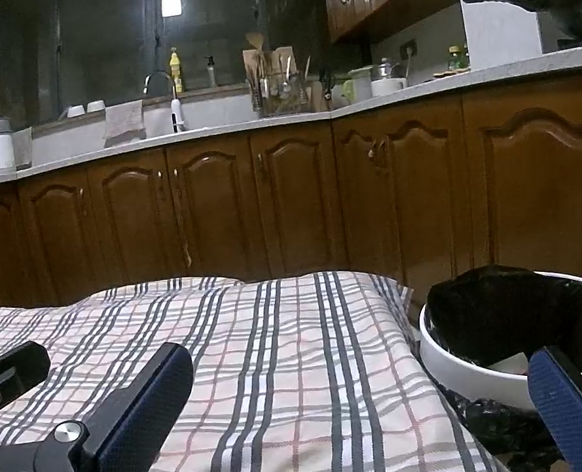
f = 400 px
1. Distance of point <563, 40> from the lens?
67.4 centimetres
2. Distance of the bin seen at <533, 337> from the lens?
36.8 centimetres
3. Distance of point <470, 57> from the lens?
113.4 centimetres
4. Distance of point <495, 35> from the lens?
98.8 centimetres
